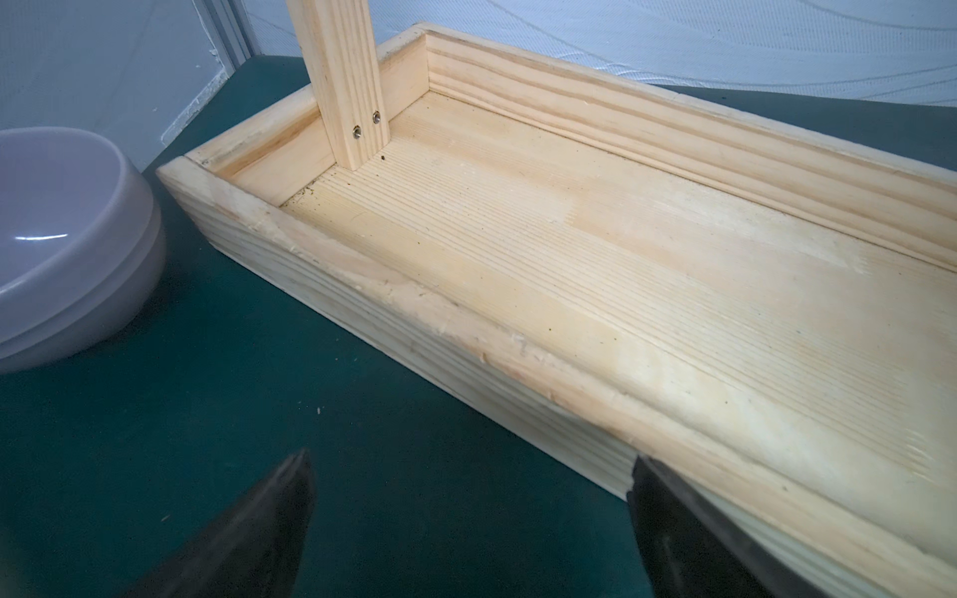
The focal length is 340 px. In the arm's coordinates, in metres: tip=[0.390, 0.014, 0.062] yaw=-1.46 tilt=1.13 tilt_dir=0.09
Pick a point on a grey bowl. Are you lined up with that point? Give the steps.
Grey bowl: pixel (107, 258)
Where the gripper would land if it went straight down: (469, 505)
Offset right in the picture ~ -0.152 m
Offset up in the picture ~ 0.076 m
Picture right, in the arm's axes = (cos(yaw), sin(yaw)) = (cos(-1.46), sin(-1.46)) = (0.111, -0.994)
Picture up, in the arm's axes = (-sin(yaw), cos(yaw)) = (0.994, 0.111)
Move = offset right * picture right + offset up * picture up = -0.152 * (0.111, -0.994) + 0.076 * (0.994, 0.111) = (0.059, 0.160) m
Target = tip + move = (0.390, 0.014) + (0.059, 0.160) = (0.449, 0.174) m
Length of the move = sqrt(0.059**2 + 0.160**2) = 0.171 m
Lined up (within 0.02 m)? 0.171 >= 0.02, so no
